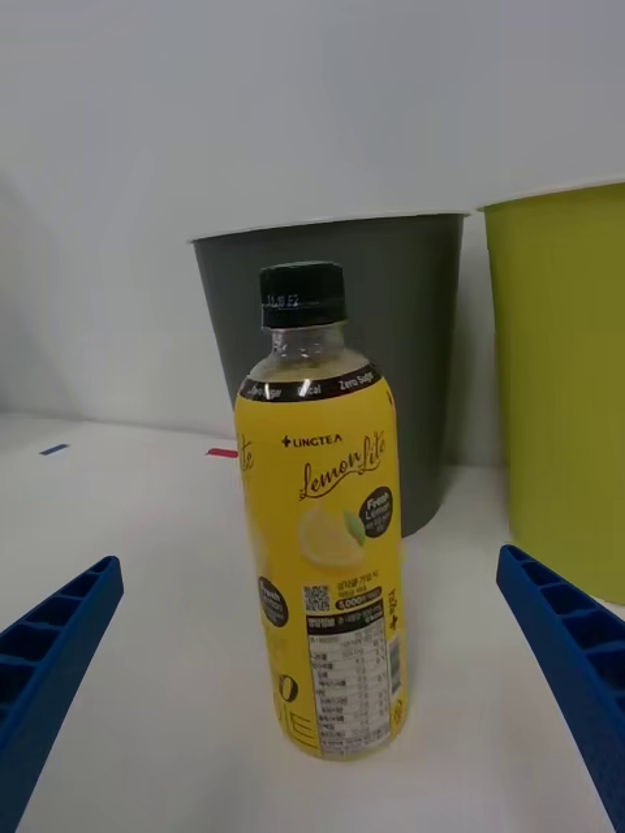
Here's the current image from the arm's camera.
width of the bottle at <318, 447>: 6.0cm
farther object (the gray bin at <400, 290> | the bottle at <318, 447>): the gray bin
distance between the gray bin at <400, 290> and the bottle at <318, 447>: 17.5cm
